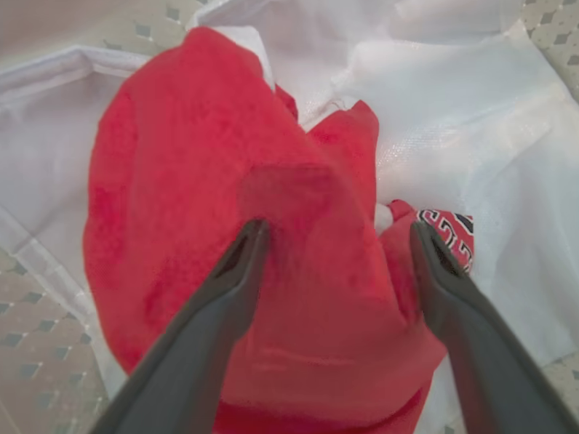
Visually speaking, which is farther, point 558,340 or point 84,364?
point 84,364

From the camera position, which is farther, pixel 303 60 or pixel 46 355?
pixel 303 60

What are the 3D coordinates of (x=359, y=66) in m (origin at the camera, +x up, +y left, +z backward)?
(0.081, -0.038, -0.186)

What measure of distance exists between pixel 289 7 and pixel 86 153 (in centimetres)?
11.2

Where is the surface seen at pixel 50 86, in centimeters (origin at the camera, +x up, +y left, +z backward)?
(4.9, 8.9, -14.0)

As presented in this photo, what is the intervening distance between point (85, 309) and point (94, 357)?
0.92 inches

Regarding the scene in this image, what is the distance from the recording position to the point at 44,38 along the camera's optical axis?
0.131m

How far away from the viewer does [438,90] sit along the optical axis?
17.6 centimetres

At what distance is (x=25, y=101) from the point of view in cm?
13.7

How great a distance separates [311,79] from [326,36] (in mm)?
22

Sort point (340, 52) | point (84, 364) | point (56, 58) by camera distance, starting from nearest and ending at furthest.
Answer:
point (56, 58)
point (84, 364)
point (340, 52)

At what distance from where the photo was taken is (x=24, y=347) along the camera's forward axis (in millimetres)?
143

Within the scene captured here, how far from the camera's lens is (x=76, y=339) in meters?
0.165

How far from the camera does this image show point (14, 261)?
0.508 feet

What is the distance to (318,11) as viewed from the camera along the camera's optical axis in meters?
0.173

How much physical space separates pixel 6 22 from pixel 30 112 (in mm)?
30

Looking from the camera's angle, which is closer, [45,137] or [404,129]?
[45,137]

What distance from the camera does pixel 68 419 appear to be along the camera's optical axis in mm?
142

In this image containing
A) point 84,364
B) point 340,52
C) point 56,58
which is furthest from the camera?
point 340,52

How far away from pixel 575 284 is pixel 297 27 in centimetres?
18.0

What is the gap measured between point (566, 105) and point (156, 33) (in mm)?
195

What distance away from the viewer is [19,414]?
0.128 meters

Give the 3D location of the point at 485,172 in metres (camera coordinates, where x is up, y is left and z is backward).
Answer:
(0.023, -0.098, -0.165)
